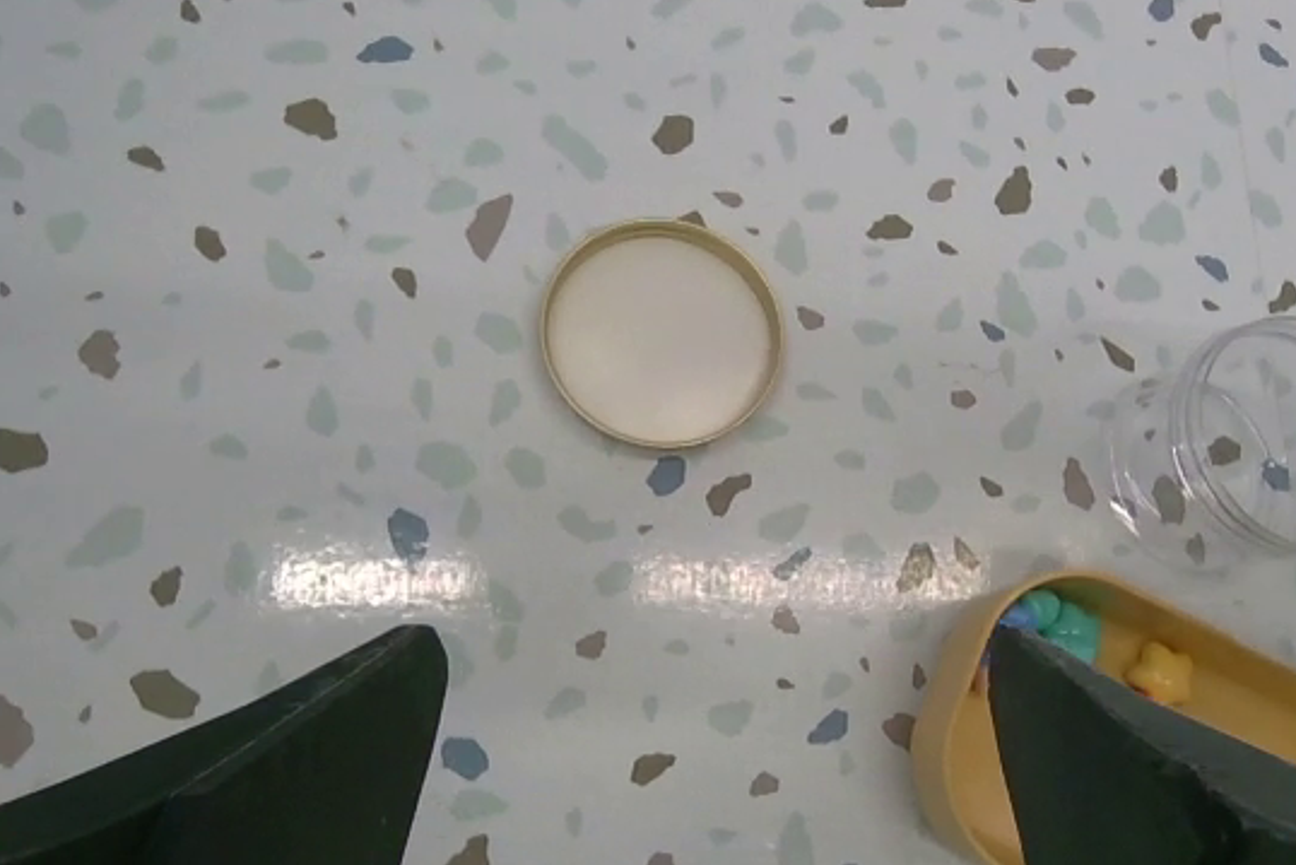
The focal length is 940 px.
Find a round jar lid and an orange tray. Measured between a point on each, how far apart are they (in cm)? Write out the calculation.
Round jar lid: at (663, 331), depth ~ 34.0 cm
Orange tray: at (1280, 728), depth ~ 34.9 cm
Offset in the image plane ~ 27.3 cm
Depth offset = 34.9 - 34.0 = 0.9 cm
Distance = sqrt(offset in the image plane**2 + depth offset**2) = sqrt(27.3**2 + 0.9**2) = 27.3 cm
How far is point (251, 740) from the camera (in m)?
0.10
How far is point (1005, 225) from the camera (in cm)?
38.0
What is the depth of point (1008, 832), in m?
0.32
